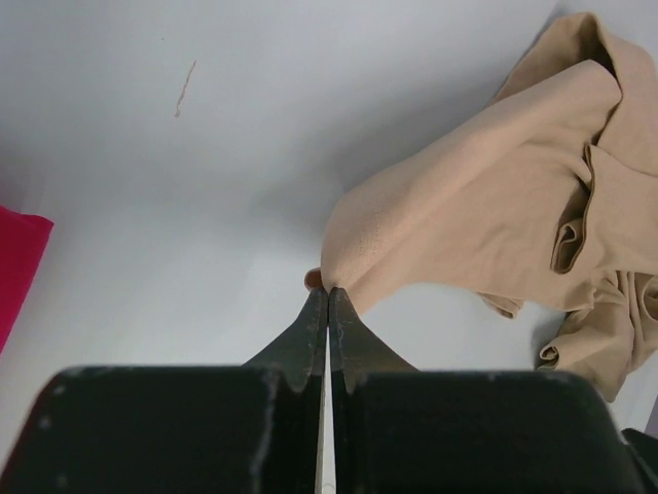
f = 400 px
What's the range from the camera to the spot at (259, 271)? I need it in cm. 20.6 centimeters
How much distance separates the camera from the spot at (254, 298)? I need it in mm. 208 millimeters
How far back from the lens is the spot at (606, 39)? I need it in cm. 30.8 centimeters
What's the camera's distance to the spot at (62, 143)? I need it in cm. 14.9 centimeters
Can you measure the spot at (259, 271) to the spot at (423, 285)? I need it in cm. 12.5 centimeters
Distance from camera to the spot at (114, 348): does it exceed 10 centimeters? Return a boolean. True
